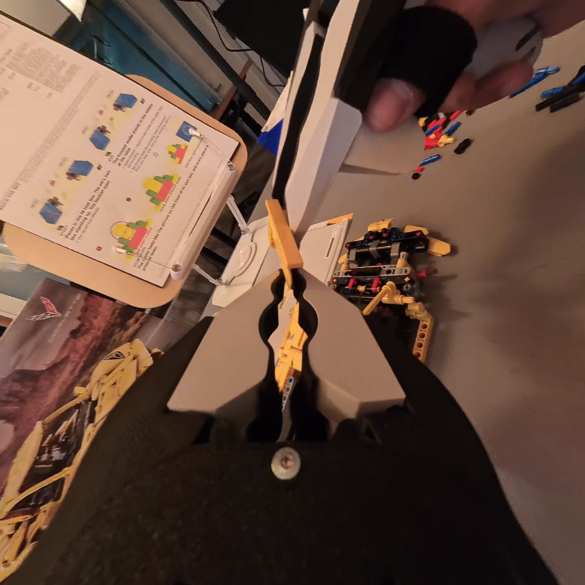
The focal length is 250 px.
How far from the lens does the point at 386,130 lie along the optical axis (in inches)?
4.16

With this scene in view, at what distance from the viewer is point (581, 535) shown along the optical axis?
112mm

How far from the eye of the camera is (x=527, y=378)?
147 mm

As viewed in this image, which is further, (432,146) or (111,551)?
(432,146)

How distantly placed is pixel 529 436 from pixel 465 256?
13.0cm

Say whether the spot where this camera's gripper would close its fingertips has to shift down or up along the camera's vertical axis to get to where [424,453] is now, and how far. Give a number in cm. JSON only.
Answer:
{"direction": "down", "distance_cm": 5.0}

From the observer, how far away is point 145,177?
1.266 ft

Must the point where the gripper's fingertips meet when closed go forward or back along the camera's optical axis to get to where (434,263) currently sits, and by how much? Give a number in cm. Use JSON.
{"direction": "forward", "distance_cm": 6.9}

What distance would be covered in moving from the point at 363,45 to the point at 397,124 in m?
0.032

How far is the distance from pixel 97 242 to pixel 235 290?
23.3 cm

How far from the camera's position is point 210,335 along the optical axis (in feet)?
0.284

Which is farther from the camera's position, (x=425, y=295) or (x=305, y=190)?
(x=425, y=295)

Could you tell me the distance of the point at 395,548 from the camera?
0.130 ft

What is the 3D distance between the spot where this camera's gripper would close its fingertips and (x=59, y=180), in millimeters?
420

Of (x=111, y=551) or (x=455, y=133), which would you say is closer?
(x=111, y=551)

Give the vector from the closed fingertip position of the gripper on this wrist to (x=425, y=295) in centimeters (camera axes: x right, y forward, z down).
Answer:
(11.6, 6.2, 1.7)

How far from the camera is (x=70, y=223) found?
35.3cm

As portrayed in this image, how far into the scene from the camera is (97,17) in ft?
9.970

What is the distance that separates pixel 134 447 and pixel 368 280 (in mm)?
217

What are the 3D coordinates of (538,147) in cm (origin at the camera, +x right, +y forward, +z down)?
(20.1, 20.1, -11.9)

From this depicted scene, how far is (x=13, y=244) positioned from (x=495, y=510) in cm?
51.9

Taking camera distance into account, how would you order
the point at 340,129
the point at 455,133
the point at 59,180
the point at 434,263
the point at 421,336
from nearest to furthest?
the point at 340,129, the point at 421,336, the point at 434,263, the point at 455,133, the point at 59,180

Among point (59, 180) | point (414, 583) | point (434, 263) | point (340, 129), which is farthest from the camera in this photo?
point (59, 180)

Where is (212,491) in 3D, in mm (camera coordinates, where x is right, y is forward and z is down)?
(-15, 46, 37)

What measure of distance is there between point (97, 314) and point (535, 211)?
1.658ft

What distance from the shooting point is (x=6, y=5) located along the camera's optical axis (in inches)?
98.13

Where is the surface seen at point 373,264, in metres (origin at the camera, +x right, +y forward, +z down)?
(0.086, 0.262, -0.030)
